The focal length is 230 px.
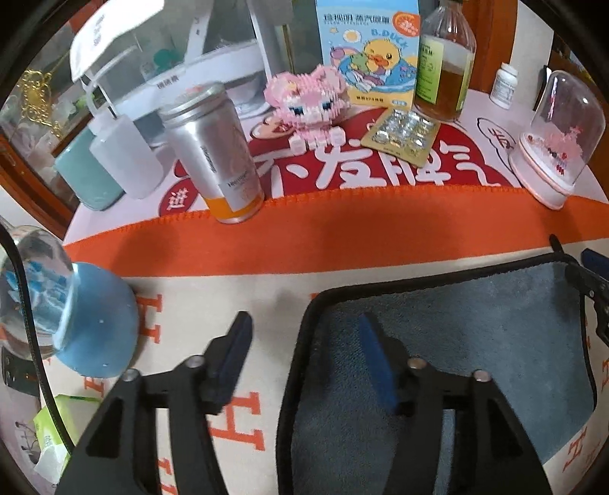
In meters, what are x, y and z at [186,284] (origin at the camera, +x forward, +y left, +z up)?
(0.178, 0.097, -0.022)

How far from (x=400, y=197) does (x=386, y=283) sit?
8.5 centimetres

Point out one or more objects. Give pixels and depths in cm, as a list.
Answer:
- silver can (213,152): 14.0 cm
- orange-bordered blanket (342,239): 17.7 cm

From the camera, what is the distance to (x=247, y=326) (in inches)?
4.02

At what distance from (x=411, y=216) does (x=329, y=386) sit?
0.476ft

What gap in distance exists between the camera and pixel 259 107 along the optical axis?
0.27 metres

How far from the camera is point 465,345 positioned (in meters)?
0.12

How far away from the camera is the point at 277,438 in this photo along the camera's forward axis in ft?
0.36

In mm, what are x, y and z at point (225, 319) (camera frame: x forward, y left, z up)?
(161, 57, -45)

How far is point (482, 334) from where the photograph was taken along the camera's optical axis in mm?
121

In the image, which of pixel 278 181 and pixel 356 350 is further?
pixel 278 181

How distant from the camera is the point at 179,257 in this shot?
0.627ft

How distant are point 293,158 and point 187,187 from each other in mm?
124

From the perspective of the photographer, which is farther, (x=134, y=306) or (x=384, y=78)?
(x=384, y=78)

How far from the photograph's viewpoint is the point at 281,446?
10.7cm

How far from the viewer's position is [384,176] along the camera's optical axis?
0.666 ft

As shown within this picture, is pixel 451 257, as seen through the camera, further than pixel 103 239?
No

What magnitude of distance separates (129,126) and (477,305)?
37.1cm
